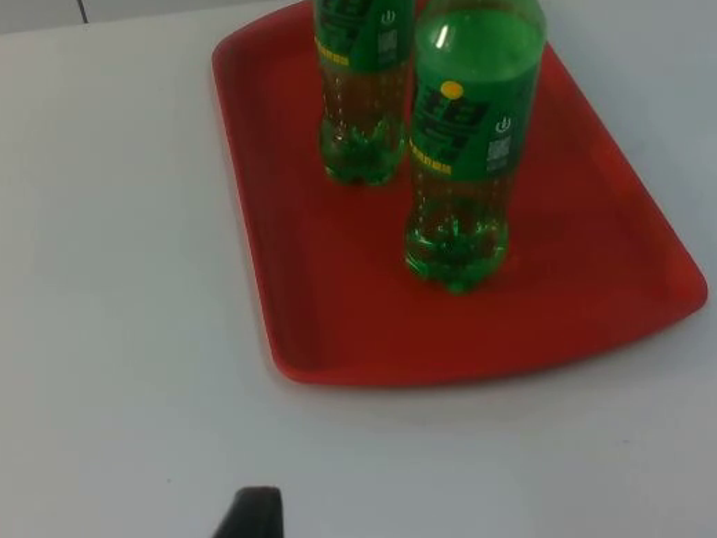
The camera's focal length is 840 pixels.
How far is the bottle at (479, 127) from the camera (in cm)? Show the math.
Real size ≈ 5.7 cm
Endpoints: (412, 124), (526, 130)
Apparent size = √((526 − 412)² + (130 − 124)²) = 114 px
Distance = focal length × real size / apparent size = 840 × 5.7 / 114 = 42.0 cm
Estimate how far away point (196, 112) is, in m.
0.640
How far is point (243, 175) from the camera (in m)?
0.574
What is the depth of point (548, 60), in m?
0.643
